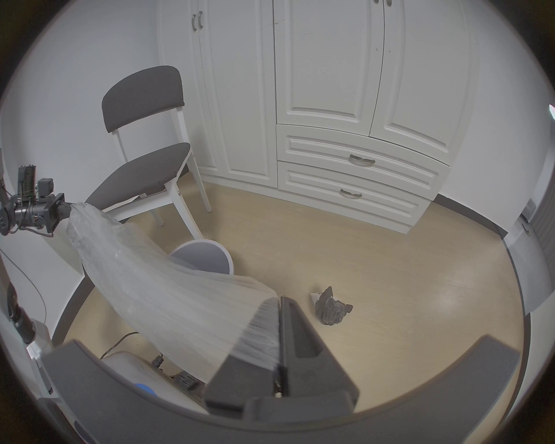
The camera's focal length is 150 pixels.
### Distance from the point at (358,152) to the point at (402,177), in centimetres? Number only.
22.9

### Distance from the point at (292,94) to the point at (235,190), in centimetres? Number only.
71.0

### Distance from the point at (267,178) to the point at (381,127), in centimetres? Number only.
62.4

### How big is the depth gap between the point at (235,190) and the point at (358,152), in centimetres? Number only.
48.4

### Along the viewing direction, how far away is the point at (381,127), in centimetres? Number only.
44.2

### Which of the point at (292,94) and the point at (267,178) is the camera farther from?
point at (267,178)

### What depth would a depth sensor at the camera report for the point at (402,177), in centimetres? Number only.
52.1

